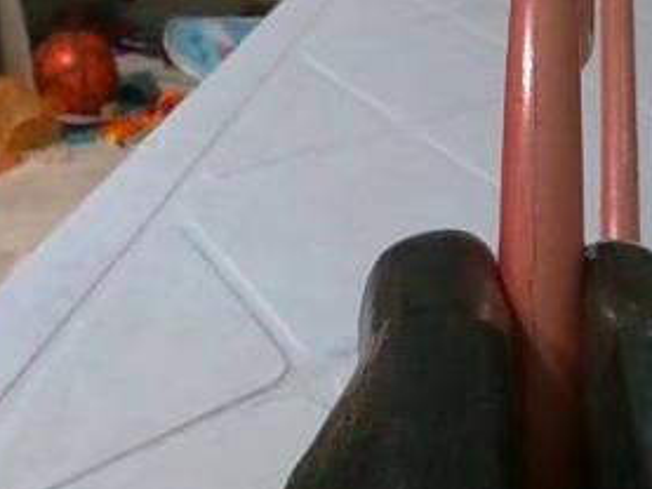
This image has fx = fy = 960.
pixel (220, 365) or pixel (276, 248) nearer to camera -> pixel (220, 365)
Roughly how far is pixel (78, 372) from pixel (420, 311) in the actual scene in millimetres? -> 195
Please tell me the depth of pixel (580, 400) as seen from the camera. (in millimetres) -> 80
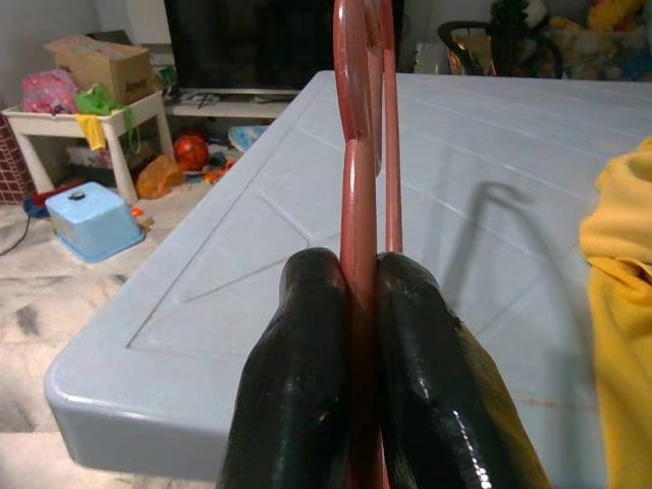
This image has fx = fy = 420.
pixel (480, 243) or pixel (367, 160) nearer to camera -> pixel (367, 160)
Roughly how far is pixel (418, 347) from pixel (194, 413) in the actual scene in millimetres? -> 119
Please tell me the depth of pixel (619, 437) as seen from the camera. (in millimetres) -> 153
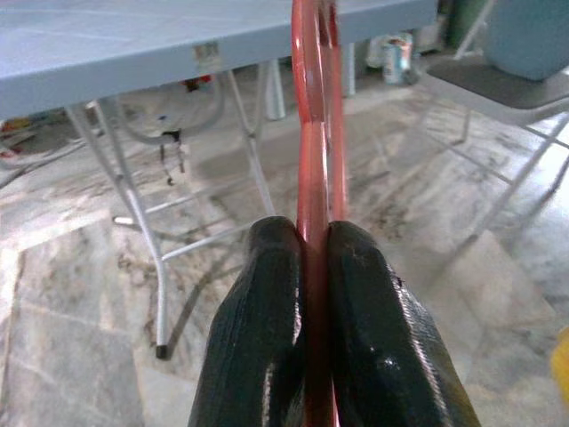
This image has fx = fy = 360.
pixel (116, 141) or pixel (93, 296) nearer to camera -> pixel (116, 141)
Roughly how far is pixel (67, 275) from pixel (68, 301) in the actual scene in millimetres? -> 104
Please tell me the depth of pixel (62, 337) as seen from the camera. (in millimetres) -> 953
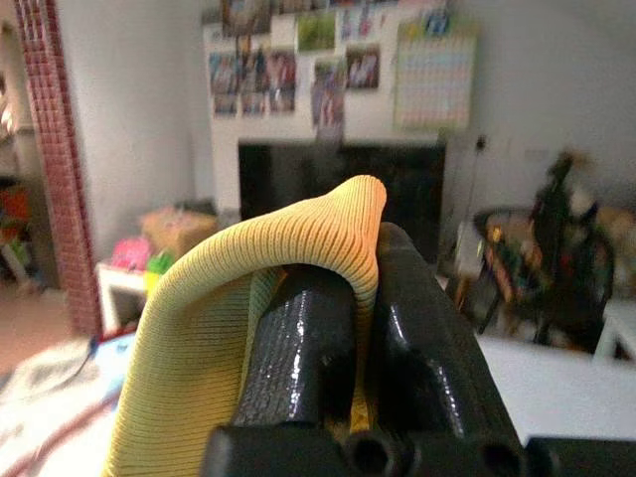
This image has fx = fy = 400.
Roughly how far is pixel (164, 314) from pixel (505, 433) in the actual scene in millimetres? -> 62
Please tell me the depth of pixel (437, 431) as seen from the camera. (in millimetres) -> 65
